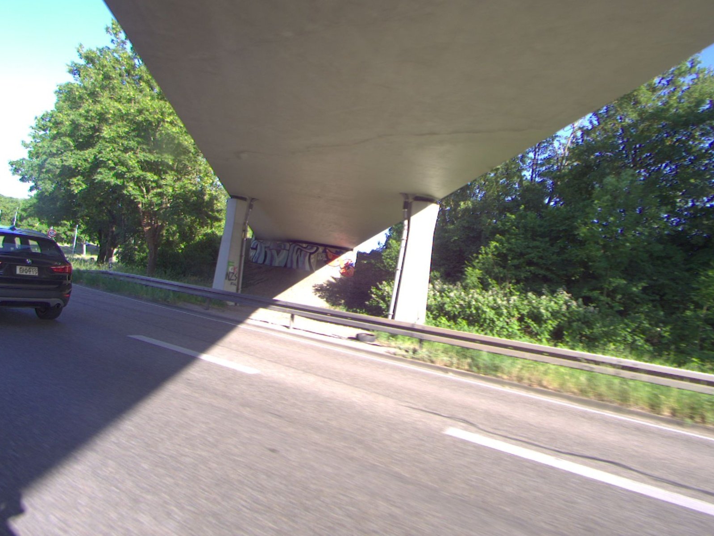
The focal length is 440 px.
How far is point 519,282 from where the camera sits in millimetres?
22262

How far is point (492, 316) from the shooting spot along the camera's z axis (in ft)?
59.2

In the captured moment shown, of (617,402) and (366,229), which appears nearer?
(617,402)

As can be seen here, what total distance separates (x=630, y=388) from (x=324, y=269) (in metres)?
29.0

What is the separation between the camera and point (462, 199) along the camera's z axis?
1315 inches

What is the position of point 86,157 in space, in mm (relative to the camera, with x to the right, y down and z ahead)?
(-13235, -5175, 21762)

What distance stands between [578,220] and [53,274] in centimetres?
2100

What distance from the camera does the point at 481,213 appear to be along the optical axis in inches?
1148

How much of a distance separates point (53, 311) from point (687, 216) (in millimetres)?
27327

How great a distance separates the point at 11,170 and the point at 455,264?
39801 mm

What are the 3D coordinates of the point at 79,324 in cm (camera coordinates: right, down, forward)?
(-499, 97, 792)

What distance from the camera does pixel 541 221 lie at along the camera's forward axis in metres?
24.8

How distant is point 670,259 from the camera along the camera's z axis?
67.5 feet

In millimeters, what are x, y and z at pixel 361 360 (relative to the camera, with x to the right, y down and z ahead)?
(104, 1841, 9089)

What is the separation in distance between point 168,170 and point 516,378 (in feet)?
70.5

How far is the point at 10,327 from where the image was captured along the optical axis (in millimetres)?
7450

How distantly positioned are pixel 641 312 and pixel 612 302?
141 cm

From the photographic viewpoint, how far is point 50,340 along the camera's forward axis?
22.6 feet

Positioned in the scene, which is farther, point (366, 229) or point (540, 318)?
point (366, 229)

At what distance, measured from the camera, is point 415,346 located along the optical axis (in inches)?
452

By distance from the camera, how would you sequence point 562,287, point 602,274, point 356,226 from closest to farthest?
1. point 602,274
2. point 562,287
3. point 356,226

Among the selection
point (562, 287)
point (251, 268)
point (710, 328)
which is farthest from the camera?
point (251, 268)

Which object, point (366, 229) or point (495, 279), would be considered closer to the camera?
point (495, 279)
